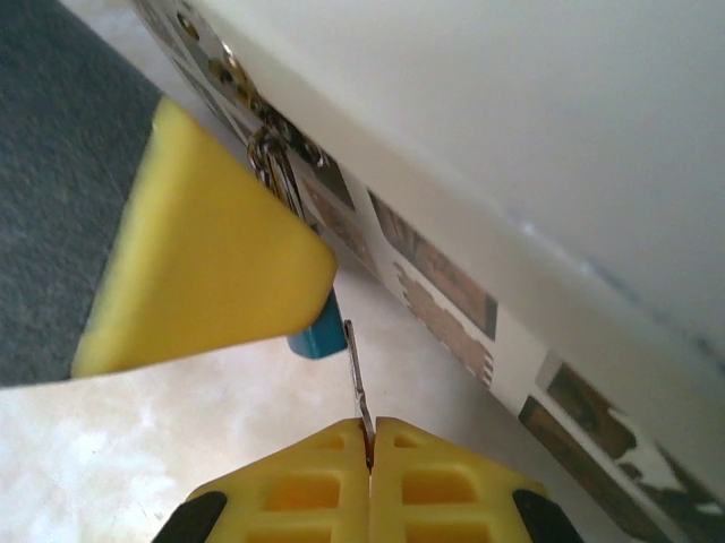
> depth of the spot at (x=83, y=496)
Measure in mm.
139
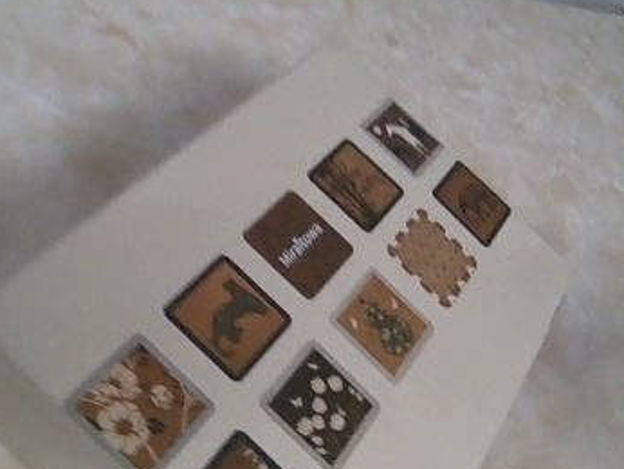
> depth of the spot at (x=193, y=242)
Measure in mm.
275
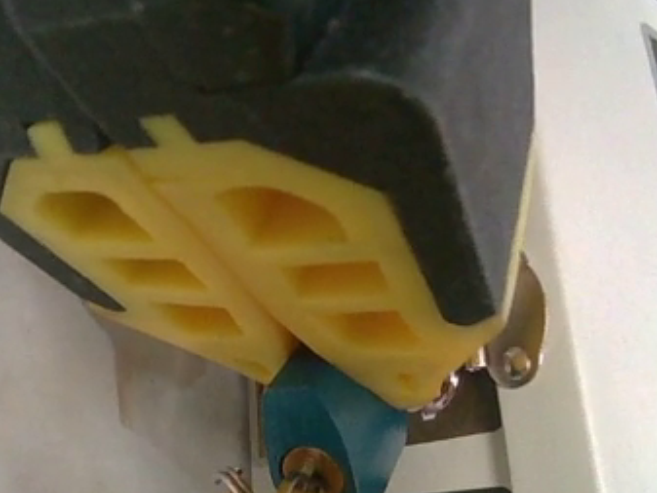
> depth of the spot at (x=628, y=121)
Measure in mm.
152
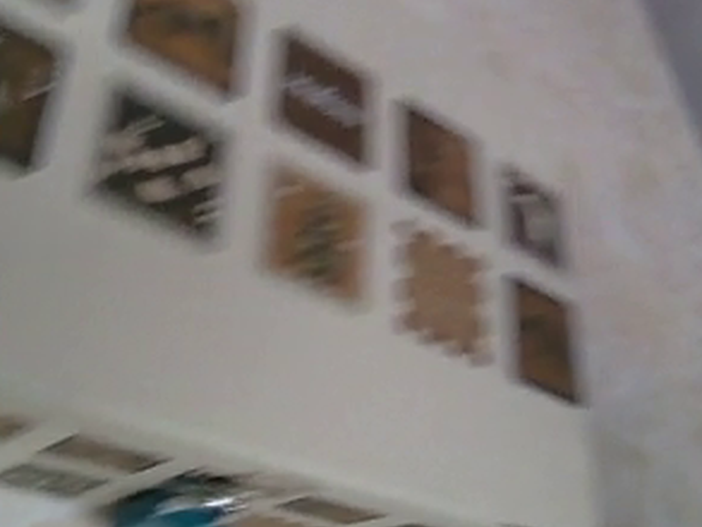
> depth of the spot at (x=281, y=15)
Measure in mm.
289
